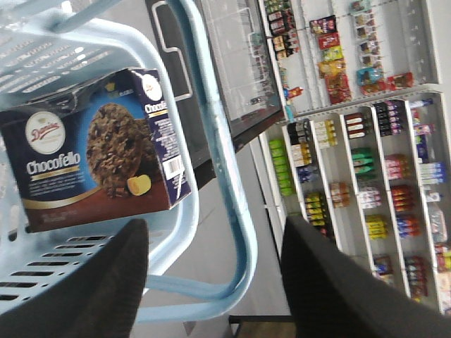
How far does the TCP still need to travel forward to reach the level of the Chocofello cookie carton at pixel <99, 148>, in cm?
18.9
Which way must you shift to be aligned with the Chocofello cookie carton at pixel <99, 148>: left or right?
left
Right or left: which way to slide the gripper toward the basket at pixel <42, 296>?
left
